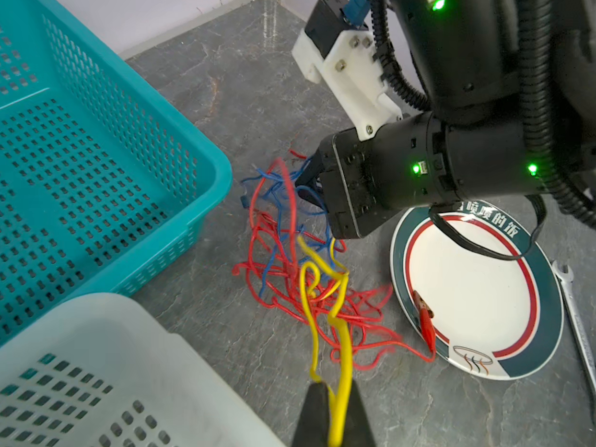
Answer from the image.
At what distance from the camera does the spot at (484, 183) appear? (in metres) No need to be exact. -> About 0.16 m.
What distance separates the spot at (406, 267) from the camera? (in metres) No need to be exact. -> About 0.35 m.
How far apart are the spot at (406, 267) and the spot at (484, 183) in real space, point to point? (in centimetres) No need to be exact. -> About 21 cm.
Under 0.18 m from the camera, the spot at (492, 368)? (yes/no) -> No.
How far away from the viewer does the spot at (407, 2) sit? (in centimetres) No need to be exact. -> About 13 cm.
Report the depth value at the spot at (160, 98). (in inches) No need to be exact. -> About 12 in.
